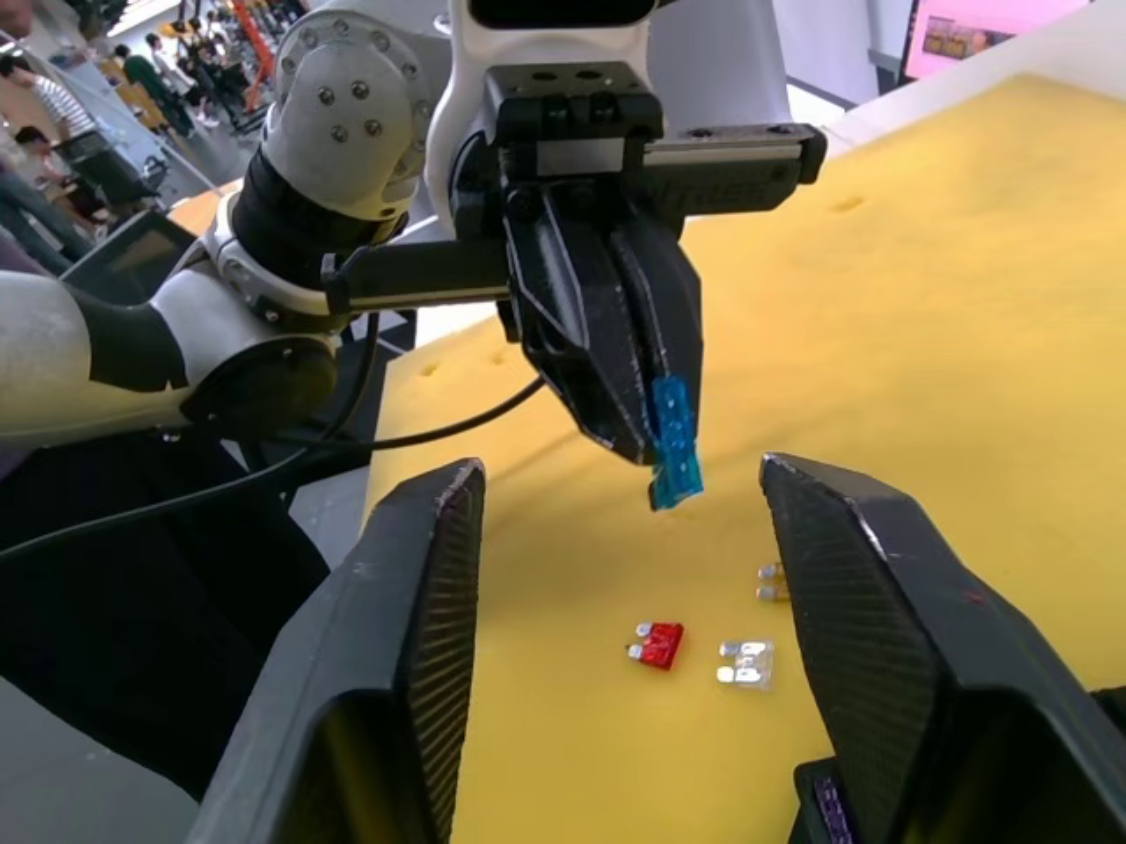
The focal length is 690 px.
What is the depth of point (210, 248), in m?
0.26
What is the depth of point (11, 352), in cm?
22.5
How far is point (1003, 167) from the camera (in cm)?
41.0
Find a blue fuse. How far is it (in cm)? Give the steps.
Pixel: (672, 445)
Edges: (677, 377), (677, 505)
Apparent span = 505 − 377 = 128 px
Physical span ≈ 1.9 cm
Distance = focal length × physical span ÷ apparent span = 690 × 1.9 ÷ 128 = 10.2 cm
